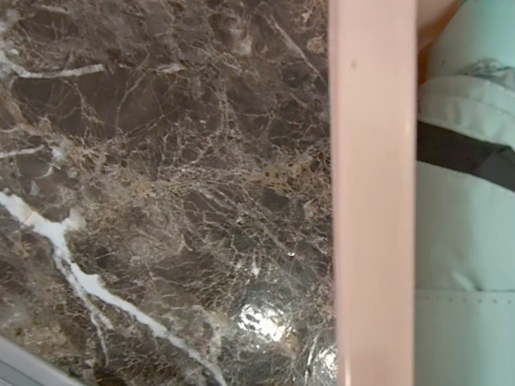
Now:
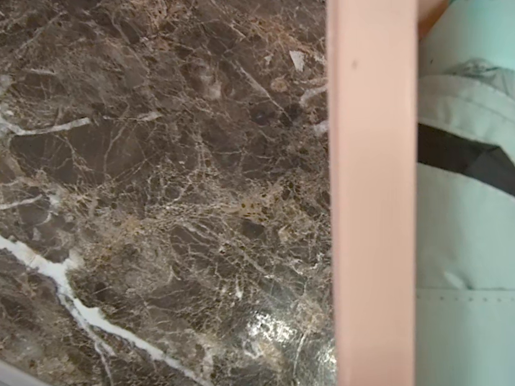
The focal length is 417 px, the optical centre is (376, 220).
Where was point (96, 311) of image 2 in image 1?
[95, 279]
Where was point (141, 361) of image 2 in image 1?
[141, 337]
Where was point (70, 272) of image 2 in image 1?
[69, 234]
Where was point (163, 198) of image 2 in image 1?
[179, 160]
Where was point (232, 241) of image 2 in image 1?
[252, 212]
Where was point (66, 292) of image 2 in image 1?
[63, 255]
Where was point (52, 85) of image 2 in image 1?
[64, 25]
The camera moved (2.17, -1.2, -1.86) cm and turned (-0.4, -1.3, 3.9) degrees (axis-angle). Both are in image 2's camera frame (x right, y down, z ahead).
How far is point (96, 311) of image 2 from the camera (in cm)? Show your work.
In image 1: (95, 279)
Lens distortion: small, but non-square pixels can throw off triangulation
Depth by eye ≈ 23.4 cm
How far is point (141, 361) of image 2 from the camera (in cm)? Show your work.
In image 1: (141, 337)
Lens distortion: small, but non-square pixels can throw off triangulation
Depth by eye ≈ 23.5 cm
